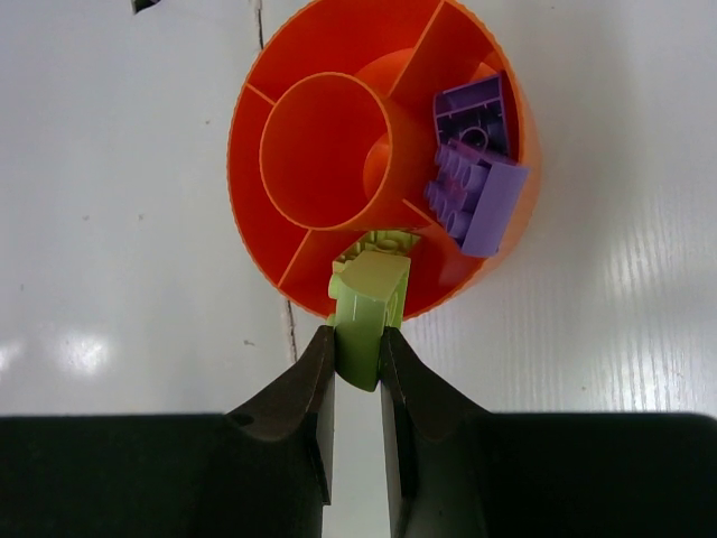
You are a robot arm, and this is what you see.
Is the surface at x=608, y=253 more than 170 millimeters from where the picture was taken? Yes
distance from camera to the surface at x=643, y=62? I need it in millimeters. 218 millimeters from the camera.
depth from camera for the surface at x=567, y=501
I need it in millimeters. Estimated at 30 millimeters.
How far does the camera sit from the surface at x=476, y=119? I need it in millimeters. Maybe 193 millimeters.
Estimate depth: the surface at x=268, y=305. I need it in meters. 0.339 meters from the camera.
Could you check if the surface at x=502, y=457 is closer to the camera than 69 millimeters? Yes
